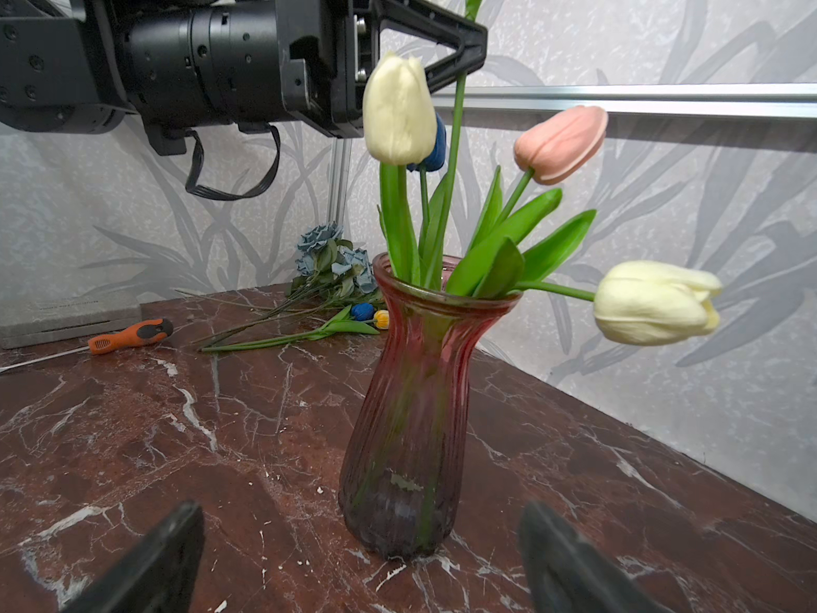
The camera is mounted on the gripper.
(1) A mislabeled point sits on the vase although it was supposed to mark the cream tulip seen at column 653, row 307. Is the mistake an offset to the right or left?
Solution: Left.
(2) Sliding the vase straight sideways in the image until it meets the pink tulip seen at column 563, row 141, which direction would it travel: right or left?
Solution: Right.
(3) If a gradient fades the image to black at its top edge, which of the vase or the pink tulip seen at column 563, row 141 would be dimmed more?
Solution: The pink tulip.
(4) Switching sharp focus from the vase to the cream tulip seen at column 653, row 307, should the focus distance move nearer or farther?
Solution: Nearer.
